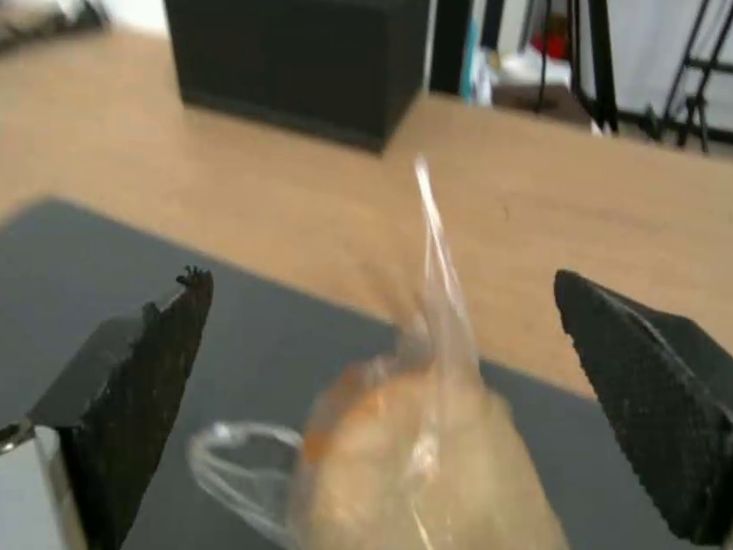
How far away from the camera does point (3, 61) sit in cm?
45.6

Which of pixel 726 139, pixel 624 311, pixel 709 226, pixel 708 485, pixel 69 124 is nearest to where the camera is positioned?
pixel 708 485

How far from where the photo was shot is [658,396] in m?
0.089

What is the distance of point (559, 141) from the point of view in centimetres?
36.7

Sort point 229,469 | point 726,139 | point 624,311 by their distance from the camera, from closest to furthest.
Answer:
point 624,311 → point 229,469 → point 726,139

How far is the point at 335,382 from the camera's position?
7.93 inches

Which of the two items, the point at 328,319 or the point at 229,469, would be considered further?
the point at 328,319

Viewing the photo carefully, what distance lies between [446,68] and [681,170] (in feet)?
0.962

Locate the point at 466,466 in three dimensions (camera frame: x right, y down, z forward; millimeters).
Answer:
(28, 39, 117)

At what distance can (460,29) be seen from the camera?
53.6 cm

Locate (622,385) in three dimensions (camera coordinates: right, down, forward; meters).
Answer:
(0.060, 0.019, 0.101)

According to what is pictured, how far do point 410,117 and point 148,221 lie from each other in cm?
22.8

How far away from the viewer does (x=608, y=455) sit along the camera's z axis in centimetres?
18.2

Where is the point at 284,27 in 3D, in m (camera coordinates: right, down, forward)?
(-0.061, -0.138, 0.321)

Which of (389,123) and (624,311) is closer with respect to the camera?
(624,311)

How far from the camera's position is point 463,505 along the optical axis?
0.112 m

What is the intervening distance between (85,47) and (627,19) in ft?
8.459

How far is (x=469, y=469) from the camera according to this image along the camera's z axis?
117 millimetres

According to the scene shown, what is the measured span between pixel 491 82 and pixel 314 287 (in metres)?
0.672

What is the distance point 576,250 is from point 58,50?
1.836 ft

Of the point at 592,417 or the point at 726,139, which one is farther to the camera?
the point at 726,139

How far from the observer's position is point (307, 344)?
0.215 m

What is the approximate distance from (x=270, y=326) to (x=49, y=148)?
10.03 inches
